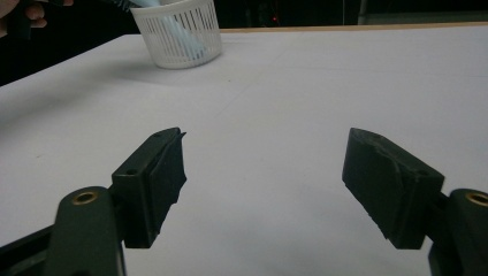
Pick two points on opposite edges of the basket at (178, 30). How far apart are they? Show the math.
Actual span ≈ 11.9 cm
Opposite edges: (142, 34), (220, 34)
Apparent span = 220 − 142 = 78 px
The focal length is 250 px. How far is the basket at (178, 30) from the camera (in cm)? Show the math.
Distance = focal length × actual span / apparent span = 250 × 11.9 / 78 = 38.1 cm
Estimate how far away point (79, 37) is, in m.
0.735
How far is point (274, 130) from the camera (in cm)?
23.1
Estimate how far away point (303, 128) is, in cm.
22.7
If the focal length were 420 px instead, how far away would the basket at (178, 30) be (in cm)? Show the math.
Distance = focal length × actual span / apparent span = 420 × 11.9 / 78 = 64.1 cm
